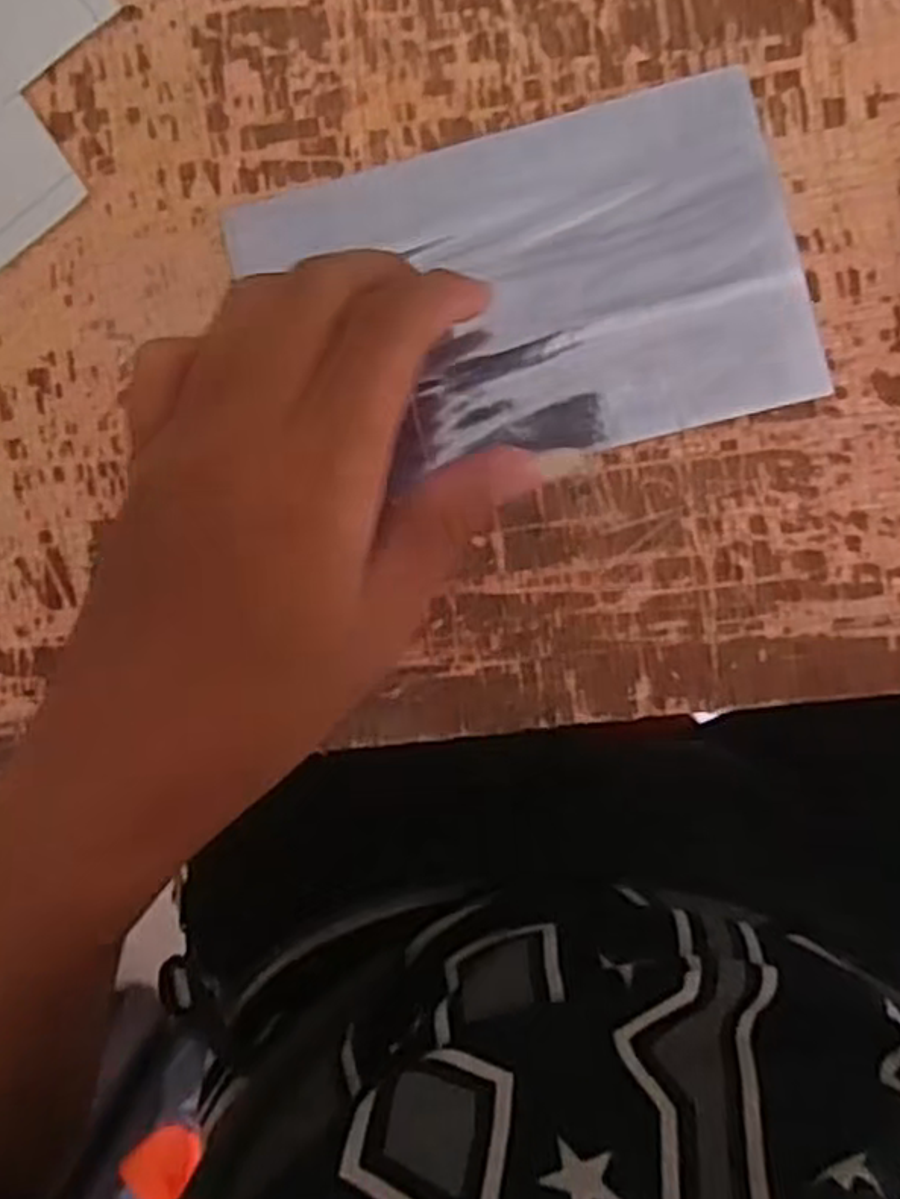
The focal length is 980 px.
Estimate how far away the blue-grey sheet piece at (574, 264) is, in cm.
30.9
